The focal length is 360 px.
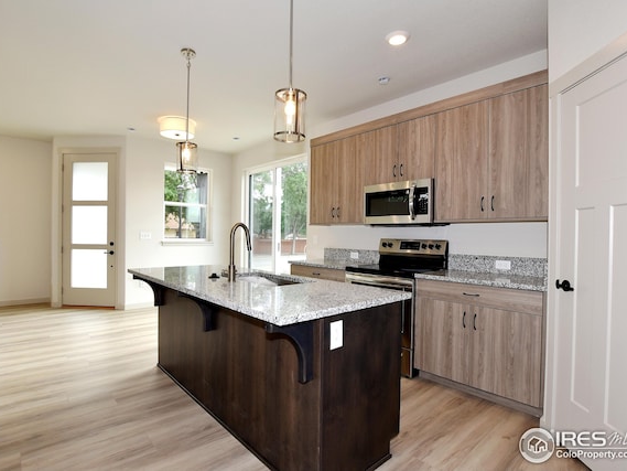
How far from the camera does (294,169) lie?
5490 millimetres

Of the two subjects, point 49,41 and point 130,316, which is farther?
point 130,316

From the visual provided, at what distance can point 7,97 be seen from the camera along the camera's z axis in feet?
12.6

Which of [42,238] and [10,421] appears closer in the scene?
[10,421]

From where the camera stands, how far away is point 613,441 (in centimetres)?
175

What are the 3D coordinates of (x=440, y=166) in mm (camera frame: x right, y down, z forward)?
(1079, -592, 3098)

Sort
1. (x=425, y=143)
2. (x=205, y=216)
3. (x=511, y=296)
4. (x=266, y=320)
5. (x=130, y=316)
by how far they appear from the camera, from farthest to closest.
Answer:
(x=205, y=216)
(x=130, y=316)
(x=425, y=143)
(x=511, y=296)
(x=266, y=320)

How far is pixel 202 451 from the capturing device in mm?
2004

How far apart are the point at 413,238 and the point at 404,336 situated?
3.52 feet

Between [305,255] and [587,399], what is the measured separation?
11.9ft

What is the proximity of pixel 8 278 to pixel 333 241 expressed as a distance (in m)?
5.16

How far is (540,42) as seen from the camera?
275 centimetres

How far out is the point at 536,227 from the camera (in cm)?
289

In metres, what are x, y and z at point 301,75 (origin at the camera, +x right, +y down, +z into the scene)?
(-0.11, -1.47, 3.30)

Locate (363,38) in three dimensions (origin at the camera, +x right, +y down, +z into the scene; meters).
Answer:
(0.37, -1.46, 2.67)

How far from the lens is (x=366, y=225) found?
3.99m

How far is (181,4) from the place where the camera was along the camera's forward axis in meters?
2.27

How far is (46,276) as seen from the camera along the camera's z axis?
5.81 meters

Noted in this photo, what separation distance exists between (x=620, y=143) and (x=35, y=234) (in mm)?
7181

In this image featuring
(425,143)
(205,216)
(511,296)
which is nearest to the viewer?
(511,296)

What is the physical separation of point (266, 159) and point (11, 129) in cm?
369

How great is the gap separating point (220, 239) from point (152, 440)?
4710 millimetres

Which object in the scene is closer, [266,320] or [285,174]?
[266,320]
